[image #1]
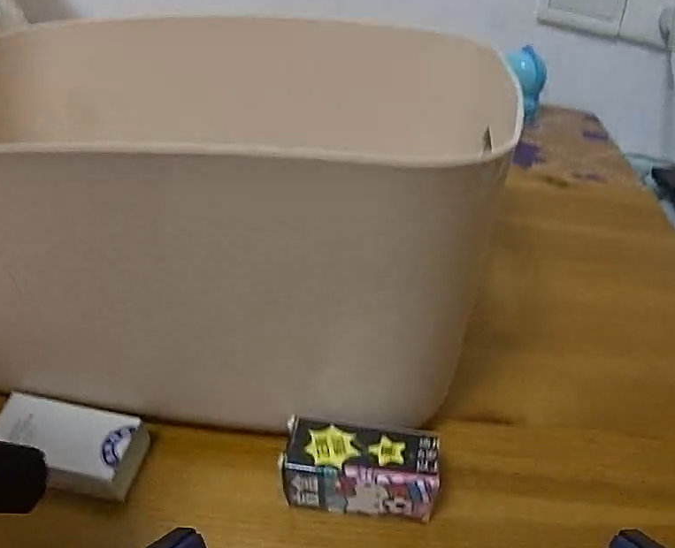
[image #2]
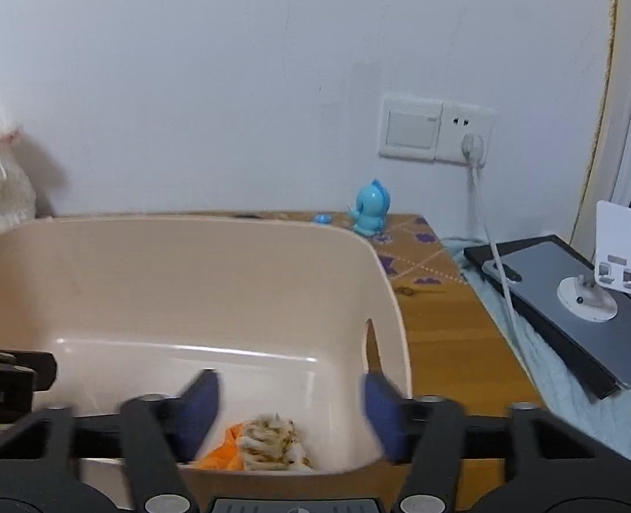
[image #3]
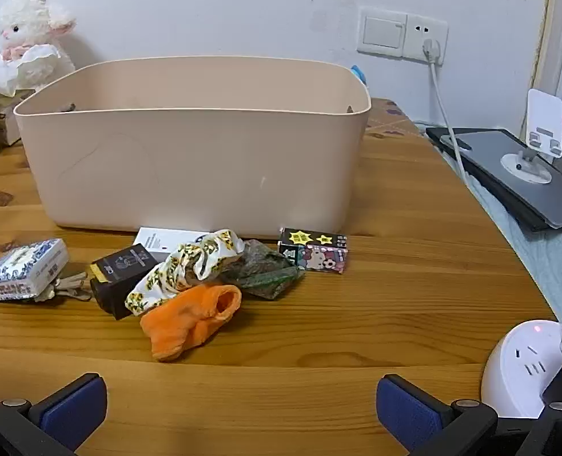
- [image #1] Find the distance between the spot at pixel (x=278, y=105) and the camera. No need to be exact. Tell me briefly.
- Depth: 37 centimeters.
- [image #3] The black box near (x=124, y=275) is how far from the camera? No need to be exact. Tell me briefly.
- About 27 centimeters.
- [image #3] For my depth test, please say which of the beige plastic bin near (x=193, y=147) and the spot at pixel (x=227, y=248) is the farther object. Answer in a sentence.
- The more distant is the beige plastic bin near (x=193, y=147).
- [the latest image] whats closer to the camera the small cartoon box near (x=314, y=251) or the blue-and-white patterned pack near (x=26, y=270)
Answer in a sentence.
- The blue-and-white patterned pack is the nearer one.
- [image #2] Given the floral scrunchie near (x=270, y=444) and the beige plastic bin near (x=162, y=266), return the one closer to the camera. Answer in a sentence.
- That's the floral scrunchie.
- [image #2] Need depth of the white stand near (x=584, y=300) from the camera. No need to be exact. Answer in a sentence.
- The depth is 51 centimeters.
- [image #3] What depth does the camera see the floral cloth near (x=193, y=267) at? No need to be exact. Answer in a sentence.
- I'd say 25 centimeters.
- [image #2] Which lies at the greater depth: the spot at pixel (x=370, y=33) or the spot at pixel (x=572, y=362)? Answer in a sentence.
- I'd go with the spot at pixel (x=370, y=33).
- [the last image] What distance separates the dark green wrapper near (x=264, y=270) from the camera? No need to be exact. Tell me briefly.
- Estimated at 29 centimeters.
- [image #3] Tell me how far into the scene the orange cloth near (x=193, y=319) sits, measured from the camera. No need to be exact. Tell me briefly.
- 25 centimeters, roughly.
